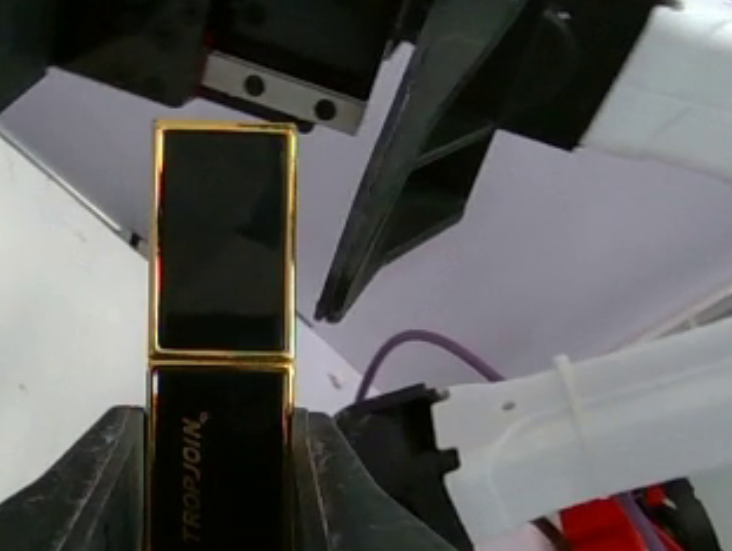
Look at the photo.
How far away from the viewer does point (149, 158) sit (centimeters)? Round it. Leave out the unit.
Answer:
66
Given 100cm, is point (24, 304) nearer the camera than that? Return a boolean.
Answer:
True
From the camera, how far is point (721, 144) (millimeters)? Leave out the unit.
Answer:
340
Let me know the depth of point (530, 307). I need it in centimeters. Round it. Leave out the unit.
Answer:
77
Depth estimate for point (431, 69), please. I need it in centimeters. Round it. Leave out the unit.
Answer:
19
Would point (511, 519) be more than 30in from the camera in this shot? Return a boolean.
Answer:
False
